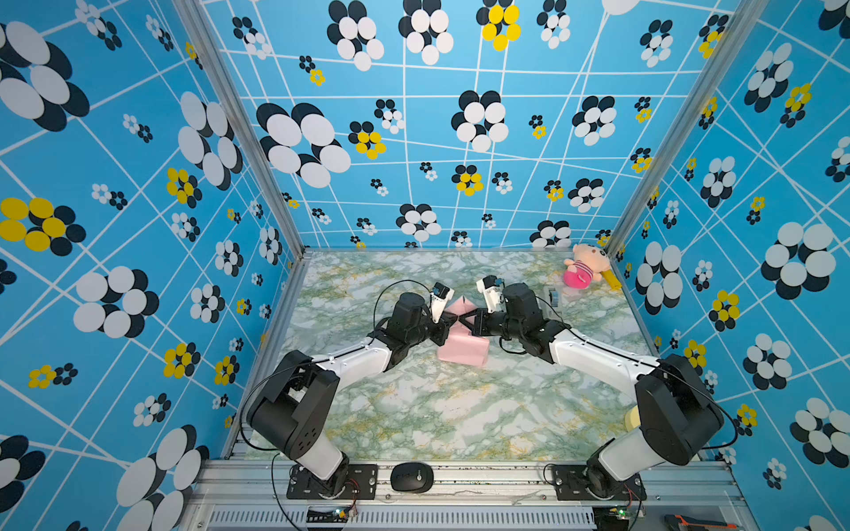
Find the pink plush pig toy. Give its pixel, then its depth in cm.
(588, 263), 109.5 cm
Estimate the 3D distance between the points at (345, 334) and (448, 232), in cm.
52.4
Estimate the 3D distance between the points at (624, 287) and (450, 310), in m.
0.71
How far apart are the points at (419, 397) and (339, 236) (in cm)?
67.7
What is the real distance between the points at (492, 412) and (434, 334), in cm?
27.5
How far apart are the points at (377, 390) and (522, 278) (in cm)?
61.6
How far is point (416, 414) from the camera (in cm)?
85.5
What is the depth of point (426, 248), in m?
1.27
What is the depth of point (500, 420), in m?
0.85
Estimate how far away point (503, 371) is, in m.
0.93
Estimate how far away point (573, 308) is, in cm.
106.4
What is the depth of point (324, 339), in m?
1.00
